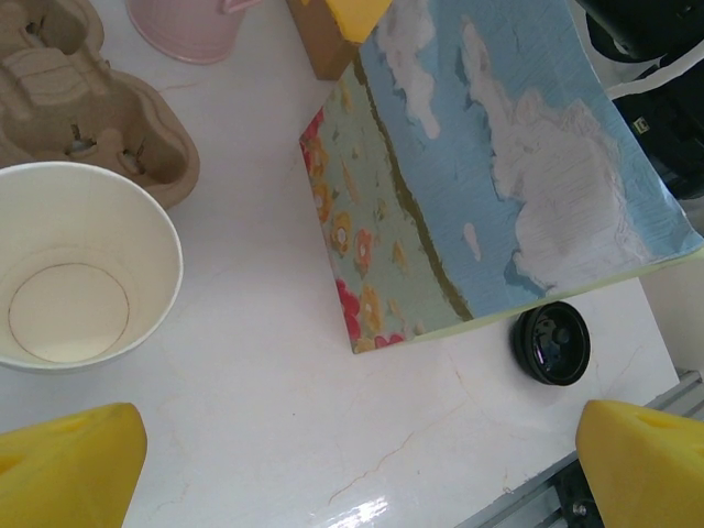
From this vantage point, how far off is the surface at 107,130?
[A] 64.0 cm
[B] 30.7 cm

[B] 30.7 cm

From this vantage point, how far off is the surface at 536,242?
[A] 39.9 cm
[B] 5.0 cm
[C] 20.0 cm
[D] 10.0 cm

[C] 20.0 cm

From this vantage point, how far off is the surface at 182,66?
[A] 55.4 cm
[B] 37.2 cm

[B] 37.2 cm

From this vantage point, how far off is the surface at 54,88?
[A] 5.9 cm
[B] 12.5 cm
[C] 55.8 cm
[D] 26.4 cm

[D] 26.4 cm

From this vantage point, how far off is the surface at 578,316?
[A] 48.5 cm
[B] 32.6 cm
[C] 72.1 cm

[A] 48.5 cm

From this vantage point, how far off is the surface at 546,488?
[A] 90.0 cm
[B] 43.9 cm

[B] 43.9 cm

